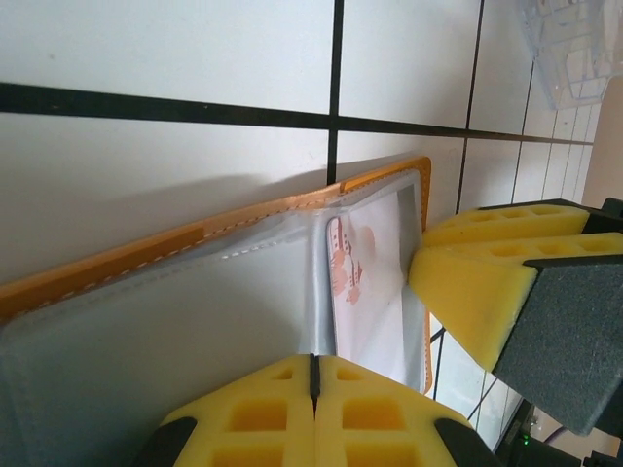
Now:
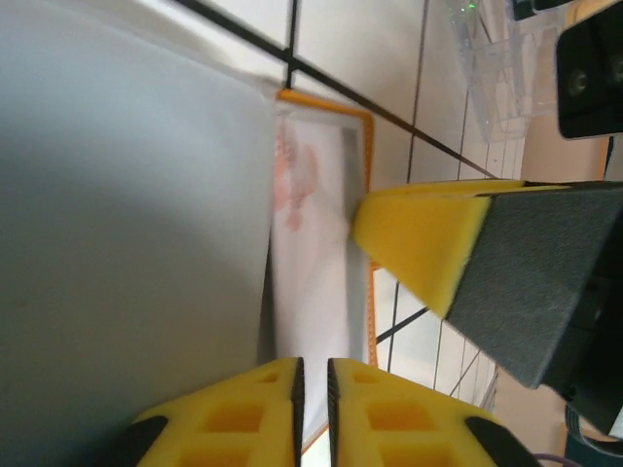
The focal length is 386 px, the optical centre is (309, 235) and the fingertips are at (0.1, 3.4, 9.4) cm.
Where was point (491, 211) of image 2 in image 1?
[537, 281]
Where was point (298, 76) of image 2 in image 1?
[340, 138]
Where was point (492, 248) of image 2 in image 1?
[539, 314]
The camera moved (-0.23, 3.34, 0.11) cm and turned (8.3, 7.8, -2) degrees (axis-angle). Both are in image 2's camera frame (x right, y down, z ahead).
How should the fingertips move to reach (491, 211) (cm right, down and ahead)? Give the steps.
In image 1: (537, 281)
Lens distortion: small
With the camera's turn undone = (537, 281) rotated by (-8.3, -7.8, 2) degrees = (474, 341)
Parallax in y = 341 - 211 = 130 px
Pixels from centre = 341 - 235 = 106 px
Depth = (focal length × move down - pixels from centre × move ahead) / parallax = (386 × 3.34 - 106 × 0.11) / 130 = (1289.24 - 11.66) / 130 = 1277.58 / 130 = 9.8 cm
Right of the camera = (x - centre x) × depth / focal length = (491 - 309) × 9.8 / 386 = 4.6 cm
Down from the camera = (y - centre y) × depth / focal length = (211 - 235) × 9.8 / 386 = -0.6 cm
Offset = (right, down, depth) - fingertips = (4.6, -0.6, 9.8) - (0.1, 3.4, 9.4) = (4.5, -4.0, 0.4) cm
Between the fingers? no
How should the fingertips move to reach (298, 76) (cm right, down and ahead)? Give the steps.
In image 1: (340, 138)
Lens distortion: small
With the camera's turn undone = (340, 138) rotated by (-8.3, -7.8, 2) degrees = (289, 196)
Parallax in y = 196 - 76 = 120 px
Pixels from centre = 196 - 235 = -39 px
Depth = (focal length × move down - pixels from centre × move ahead) / parallax = (386 × 3.34 - (-39) × 0.11) / 120 = (1289.24 - (-4.29)) / 120 = 1293.53 / 120 = 10.8 cm
Right of the camera = (x - centre x) × depth / focal length = (298 - 309) × 10.8 / 386 = -0.3 cm
Down from the camera = (y - centre y) × depth / focal length = (76 - 235) × 10.8 / 386 = -4.4 cm
Offset = (right, down, depth) - fingertips = (-0.3, -4.4, 10.8) - (0.1, 3.4, 9.4) = (-0.4, -7.8, 1.4) cm
Between the fingers? no
